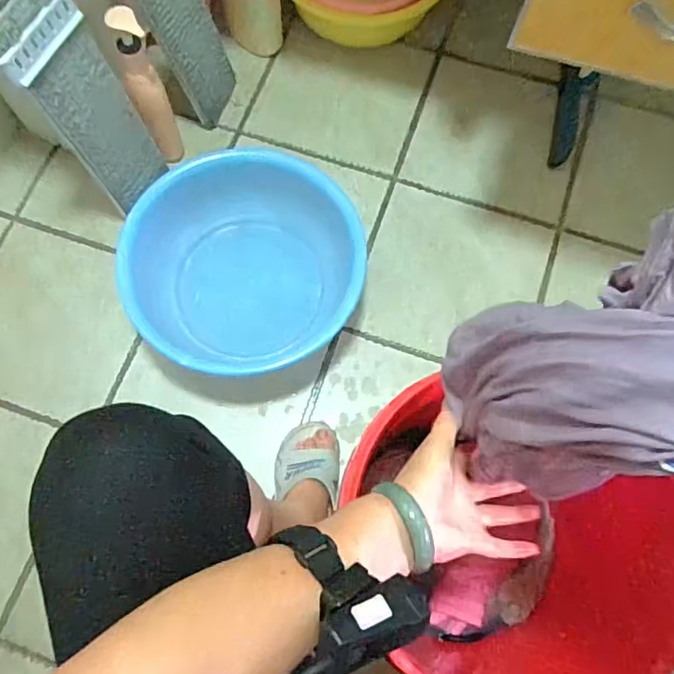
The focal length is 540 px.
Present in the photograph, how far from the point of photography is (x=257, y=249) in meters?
0.908

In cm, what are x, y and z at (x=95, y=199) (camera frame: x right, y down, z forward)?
(-43.6, -24.8, 96.6)

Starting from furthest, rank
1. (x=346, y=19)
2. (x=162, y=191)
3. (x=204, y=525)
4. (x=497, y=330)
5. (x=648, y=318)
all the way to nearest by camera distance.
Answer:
(x=346, y=19)
(x=162, y=191)
(x=204, y=525)
(x=497, y=330)
(x=648, y=318)

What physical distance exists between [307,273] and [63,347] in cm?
42.2

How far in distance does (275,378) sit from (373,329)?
17.9cm

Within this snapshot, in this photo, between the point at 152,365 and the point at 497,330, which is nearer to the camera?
the point at 497,330

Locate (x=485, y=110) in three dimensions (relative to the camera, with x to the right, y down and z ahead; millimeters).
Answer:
(275, -421, 1034)

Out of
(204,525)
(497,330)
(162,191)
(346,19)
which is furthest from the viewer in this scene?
(346,19)

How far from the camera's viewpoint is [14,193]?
99.6cm

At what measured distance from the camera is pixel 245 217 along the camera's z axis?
90.1 centimetres

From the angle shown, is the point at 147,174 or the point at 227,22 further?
the point at 227,22

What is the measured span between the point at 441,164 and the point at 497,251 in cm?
19.7

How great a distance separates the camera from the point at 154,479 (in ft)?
1.295

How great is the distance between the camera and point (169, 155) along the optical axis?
0.944 metres

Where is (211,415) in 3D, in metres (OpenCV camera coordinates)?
(-0.197, 0.123, 0.825)

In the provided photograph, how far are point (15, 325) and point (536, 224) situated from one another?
896 mm

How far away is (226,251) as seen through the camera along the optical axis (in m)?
0.885

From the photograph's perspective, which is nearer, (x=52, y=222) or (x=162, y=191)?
(x=162, y=191)

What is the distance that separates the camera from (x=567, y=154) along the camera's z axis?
0.979 meters

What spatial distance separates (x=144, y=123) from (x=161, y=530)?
715 mm

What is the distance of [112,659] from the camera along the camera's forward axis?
24.7 cm

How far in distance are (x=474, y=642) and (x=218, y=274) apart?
63.9 cm

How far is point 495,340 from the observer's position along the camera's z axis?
363 mm
